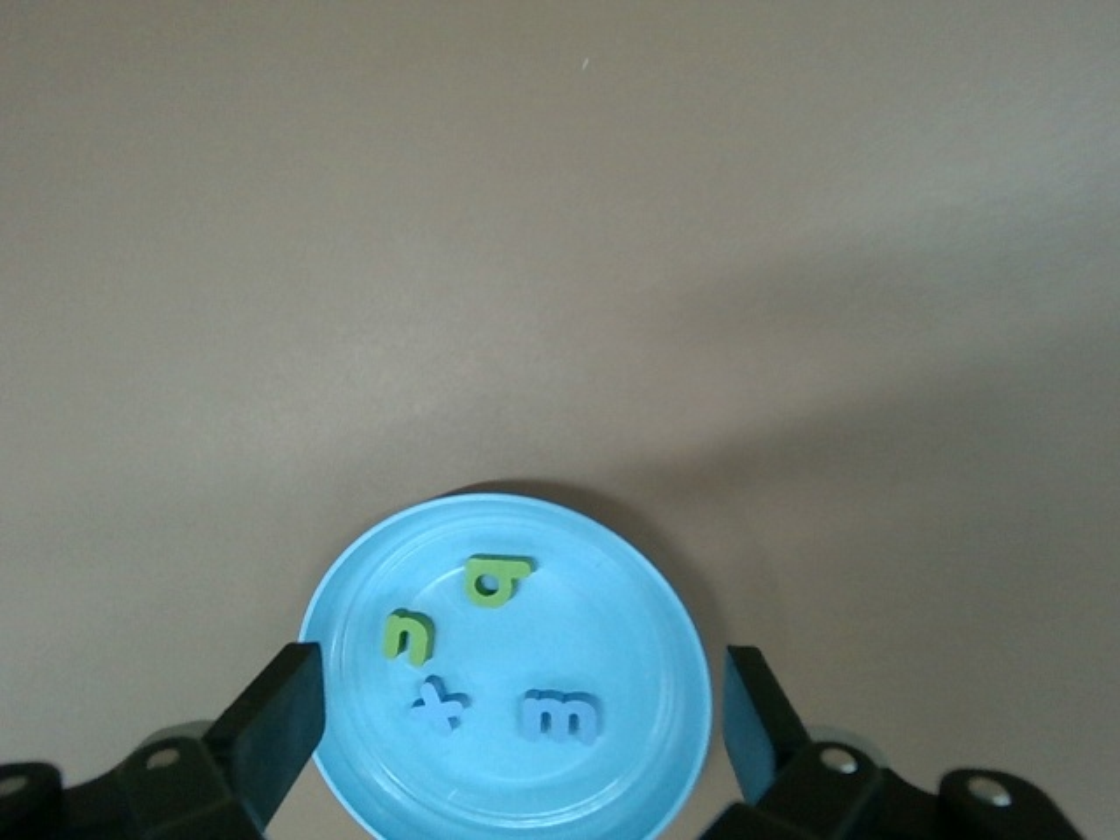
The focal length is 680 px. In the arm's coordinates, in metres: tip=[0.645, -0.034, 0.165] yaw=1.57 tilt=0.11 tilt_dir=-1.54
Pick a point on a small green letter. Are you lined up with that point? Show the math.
Small green letter: at (492, 576)
Where the gripper would land: (579, 532)
Offset right in the image ~ -0.045 m
Offset up in the image ~ -0.027 m
Image right, in the arm's axes = (cos(yaw), sin(yaw)) = (cos(1.57), sin(1.57)) = (0.001, 1.000)
Image up, in the arm's axes = (-sin(yaw), cos(yaw)) = (-1.000, 0.001)
Move = offset right * image right + offset up * image up = -0.045 * (0.001, 1.000) + (-0.027) * (-1.000, 0.001) = (0.027, -0.045) m
Target = tip + move = (0.645, -0.034) + (0.027, -0.045) = (0.672, -0.079) m
Length of the move = sqrt(0.027**2 + (-0.045)**2) = 0.052 m
Lined up (within 0.02 m)? 0.052 >= 0.02, so no
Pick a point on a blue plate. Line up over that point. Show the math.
Blue plate: at (518, 686)
Where the gripper would land: (579, 532)
Offset right in the image ~ -0.033 m
Offset up in the image ~ -0.085 m
Image right, in the arm's axes = (cos(yaw), sin(yaw)) = (cos(1.57), sin(1.57)) = (0.001, 1.000)
Image up, in the arm's axes = (-sin(yaw), cos(yaw)) = (-1.000, 0.001)
Move = offset right * image right + offset up * image up = -0.033 * (0.001, 1.000) + (-0.085) * (-1.000, 0.001) = (0.085, -0.033) m
Target = tip + move = (0.645, -0.034) + (0.085, -0.033) = (0.730, -0.067) m
Length of the move = sqrt(0.085**2 + (-0.033)**2) = 0.091 m
Lined up to begin with (within 0.02 m)? 0.091 >= 0.02, so no
